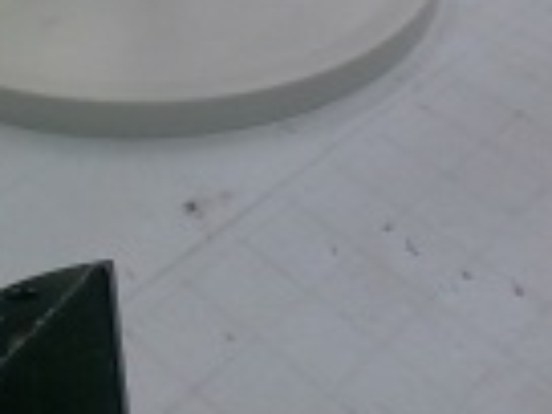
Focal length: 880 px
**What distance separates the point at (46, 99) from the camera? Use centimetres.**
25.4 cm.

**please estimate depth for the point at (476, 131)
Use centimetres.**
26.6 cm.

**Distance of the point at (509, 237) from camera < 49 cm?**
Yep.

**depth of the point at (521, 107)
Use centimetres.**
27.6 cm.

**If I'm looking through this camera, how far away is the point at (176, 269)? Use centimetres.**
22.6 cm.

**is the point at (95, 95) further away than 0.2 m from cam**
Yep.

